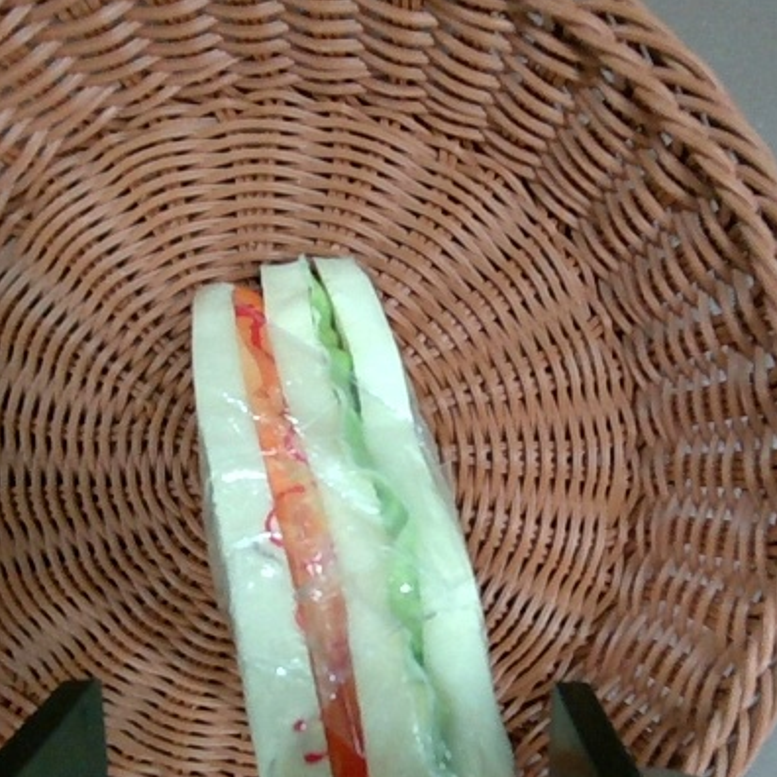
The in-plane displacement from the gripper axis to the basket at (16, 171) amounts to 9.4 cm to the left and 12.4 cm up.
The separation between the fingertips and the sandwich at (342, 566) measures 3.3 cm.
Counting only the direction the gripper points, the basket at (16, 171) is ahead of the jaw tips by 7.5 cm.
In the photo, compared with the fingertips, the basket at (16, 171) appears higher.
